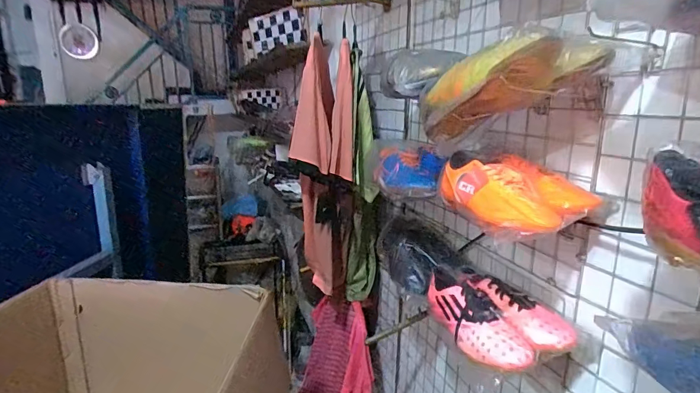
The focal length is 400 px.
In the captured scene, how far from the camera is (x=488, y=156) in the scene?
71.2cm

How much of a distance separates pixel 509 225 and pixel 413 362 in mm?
852

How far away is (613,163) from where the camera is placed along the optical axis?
23.73 inches

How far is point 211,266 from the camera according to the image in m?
2.433

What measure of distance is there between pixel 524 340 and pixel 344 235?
0.640m

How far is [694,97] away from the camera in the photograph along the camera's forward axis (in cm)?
49.6

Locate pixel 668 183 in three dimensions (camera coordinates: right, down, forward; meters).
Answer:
(0.277, -0.012, 0.351)

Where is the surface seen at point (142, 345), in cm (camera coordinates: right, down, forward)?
(-54.1, 39.0, 105.3)

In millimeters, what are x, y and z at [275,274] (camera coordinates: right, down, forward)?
(-460, 482, 2502)

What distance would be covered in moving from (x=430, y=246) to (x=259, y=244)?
5.383 ft

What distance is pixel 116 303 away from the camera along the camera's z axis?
1004mm

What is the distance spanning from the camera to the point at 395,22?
120.7 centimetres

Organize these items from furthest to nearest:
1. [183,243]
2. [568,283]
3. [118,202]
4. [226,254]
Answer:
[226,254]
[183,243]
[118,202]
[568,283]

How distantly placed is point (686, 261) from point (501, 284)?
37.7cm

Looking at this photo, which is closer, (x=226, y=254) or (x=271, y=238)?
(x=271, y=238)

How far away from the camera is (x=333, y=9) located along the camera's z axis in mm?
1385

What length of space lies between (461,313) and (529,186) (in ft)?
0.792

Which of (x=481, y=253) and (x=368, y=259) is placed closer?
(x=481, y=253)

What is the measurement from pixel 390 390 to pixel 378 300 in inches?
12.83

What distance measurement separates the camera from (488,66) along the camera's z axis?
0.533 metres

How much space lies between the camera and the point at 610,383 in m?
0.636

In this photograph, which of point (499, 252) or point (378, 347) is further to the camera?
point (378, 347)

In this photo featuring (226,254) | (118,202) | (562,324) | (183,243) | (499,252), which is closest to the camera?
(562,324)
